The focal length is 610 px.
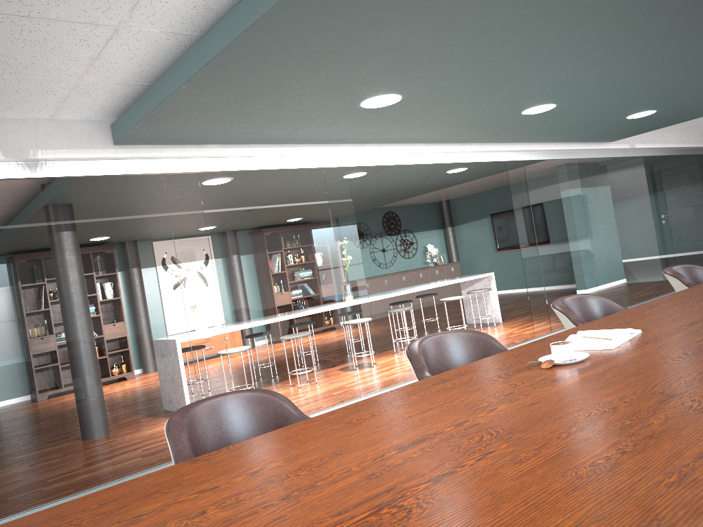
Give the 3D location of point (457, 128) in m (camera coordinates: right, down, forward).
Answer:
(0.84, -1.07, 4.81)

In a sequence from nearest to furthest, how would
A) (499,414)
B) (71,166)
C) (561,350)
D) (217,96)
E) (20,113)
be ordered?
(499,414), (561,350), (217,96), (20,113), (71,166)

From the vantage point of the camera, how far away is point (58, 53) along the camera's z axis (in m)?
2.59

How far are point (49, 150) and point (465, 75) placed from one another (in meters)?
2.36

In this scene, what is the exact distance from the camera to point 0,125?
3.27m

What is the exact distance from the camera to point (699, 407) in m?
1.20

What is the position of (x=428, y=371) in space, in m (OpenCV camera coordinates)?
(0.29, 0.40, 2.26)

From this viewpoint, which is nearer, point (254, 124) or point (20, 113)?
point (20, 113)

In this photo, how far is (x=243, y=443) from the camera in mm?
1496

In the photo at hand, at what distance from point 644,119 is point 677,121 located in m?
0.71

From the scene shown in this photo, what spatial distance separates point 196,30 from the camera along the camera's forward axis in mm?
2591

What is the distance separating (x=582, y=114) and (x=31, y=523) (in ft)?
16.4

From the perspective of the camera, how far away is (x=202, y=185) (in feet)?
13.3

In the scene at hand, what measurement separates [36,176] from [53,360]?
1036 mm

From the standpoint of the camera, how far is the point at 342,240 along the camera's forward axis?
4.73 meters

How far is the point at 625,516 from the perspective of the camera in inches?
31.8

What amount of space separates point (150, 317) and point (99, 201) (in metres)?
0.76

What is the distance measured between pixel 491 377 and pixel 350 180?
5.08 metres

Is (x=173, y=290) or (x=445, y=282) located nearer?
(x=173, y=290)

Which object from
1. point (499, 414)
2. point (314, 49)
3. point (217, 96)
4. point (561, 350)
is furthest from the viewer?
point (217, 96)

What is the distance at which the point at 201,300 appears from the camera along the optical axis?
3961mm

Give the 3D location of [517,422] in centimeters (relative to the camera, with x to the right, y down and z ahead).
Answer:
(35, 34, 130)

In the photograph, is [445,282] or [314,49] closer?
[314,49]
